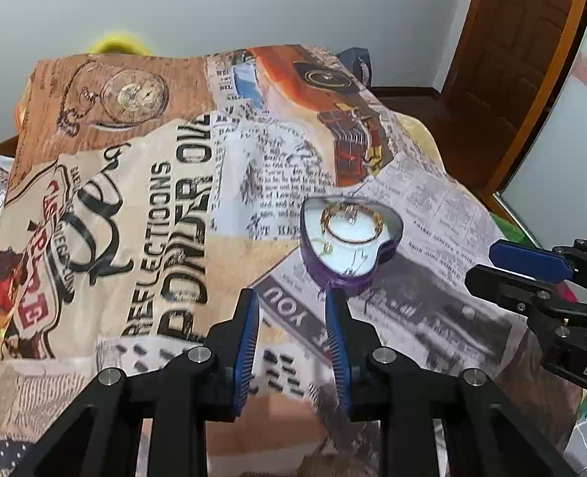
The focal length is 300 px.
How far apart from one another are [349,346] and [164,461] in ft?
0.201

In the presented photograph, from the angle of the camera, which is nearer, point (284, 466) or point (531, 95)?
point (284, 466)

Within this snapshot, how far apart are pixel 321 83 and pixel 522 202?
3.409 ft

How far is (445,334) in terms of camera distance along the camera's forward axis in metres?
0.229

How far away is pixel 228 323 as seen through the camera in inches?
3.82

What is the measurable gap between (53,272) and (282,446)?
0.831ft

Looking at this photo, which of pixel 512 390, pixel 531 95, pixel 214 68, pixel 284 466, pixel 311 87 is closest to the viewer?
pixel 284 466

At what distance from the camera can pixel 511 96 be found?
1.326m

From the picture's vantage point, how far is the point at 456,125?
1791 mm

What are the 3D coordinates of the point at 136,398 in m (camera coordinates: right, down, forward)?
(-0.041, 0.043, 0.064)

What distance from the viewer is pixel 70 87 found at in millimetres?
387

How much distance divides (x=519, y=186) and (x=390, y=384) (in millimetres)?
1362

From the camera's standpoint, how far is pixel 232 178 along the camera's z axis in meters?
0.303

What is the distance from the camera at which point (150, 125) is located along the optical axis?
1.359 ft

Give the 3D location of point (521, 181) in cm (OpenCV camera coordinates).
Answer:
(96.9, -22.7, 100.2)

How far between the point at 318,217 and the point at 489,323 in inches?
7.75

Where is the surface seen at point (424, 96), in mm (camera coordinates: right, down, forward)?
(989, -1055, 1934)

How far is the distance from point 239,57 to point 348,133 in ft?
1.490

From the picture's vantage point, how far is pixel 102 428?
0.156 ft

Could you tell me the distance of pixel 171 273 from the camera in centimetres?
22.3

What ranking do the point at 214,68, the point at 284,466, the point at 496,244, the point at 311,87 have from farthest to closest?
the point at 214,68, the point at 311,87, the point at 496,244, the point at 284,466

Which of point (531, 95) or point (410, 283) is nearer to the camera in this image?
point (410, 283)

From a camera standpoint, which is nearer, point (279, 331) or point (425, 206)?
point (279, 331)
